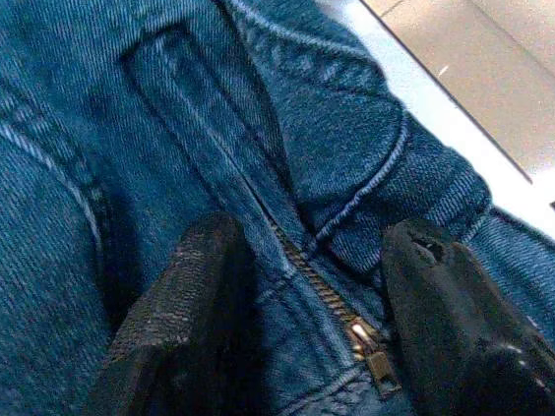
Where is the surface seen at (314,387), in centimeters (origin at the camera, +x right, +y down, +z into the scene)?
(0.9, 4.3, 9.4)

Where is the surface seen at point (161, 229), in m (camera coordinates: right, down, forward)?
(-0.030, 0.005, 0.100)

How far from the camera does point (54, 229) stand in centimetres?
8.0

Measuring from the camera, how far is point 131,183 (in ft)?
0.328

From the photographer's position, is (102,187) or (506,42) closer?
(102,187)

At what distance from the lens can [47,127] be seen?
0.090 metres

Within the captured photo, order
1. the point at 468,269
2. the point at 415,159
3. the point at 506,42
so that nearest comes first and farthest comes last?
the point at 468,269 < the point at 415,159 < the point at 506,42

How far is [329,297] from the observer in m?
0.100

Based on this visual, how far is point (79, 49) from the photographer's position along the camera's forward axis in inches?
3.86

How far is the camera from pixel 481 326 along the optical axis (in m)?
0.059

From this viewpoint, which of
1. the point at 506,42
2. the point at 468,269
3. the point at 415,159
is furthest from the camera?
the point at 506,42

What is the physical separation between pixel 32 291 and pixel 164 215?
0.036 meters

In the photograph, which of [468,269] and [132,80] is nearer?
[468,269]

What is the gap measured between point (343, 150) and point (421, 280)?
3.9 centimetres

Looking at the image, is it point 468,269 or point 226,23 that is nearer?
point 468,269

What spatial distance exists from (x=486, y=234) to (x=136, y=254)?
0.291 ft

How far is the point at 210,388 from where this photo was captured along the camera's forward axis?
67 mm

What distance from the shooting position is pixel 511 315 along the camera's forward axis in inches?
2.40

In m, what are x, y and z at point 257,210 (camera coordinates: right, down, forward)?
(-0.006, 0.001, 0.105)

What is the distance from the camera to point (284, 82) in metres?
0.101

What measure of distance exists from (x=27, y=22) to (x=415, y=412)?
130 mm

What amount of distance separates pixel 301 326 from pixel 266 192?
0.116 feet
